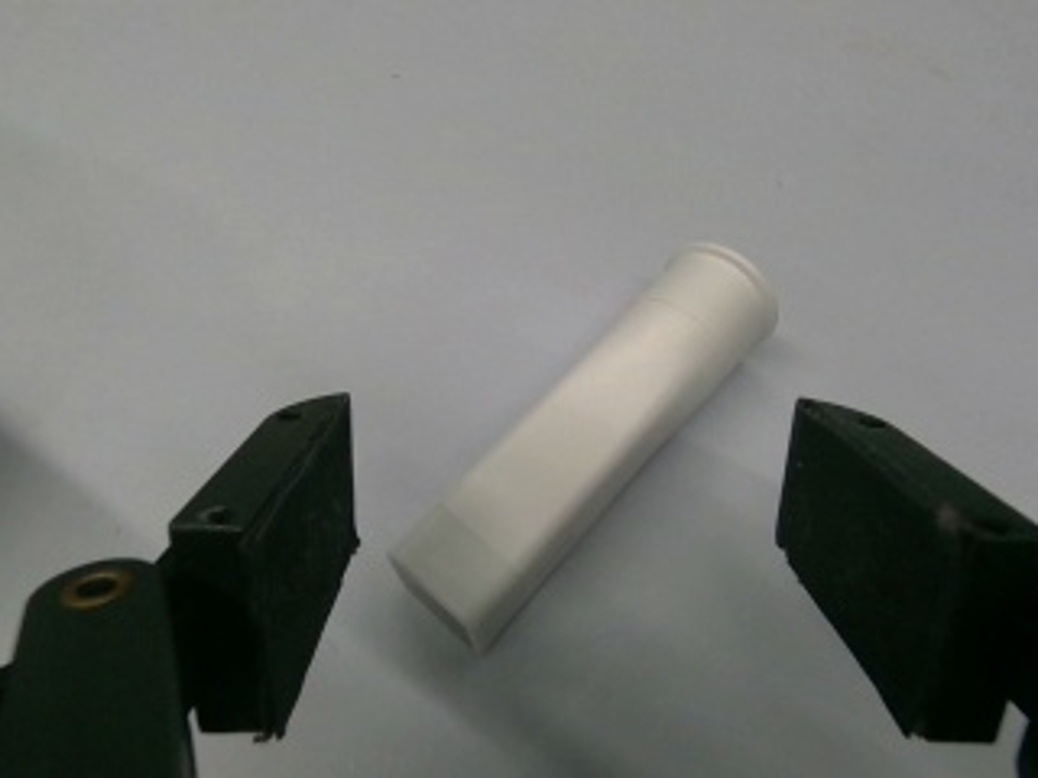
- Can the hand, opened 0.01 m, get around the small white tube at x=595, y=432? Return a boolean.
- false
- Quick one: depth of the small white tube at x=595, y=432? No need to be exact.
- That's 12 cm.
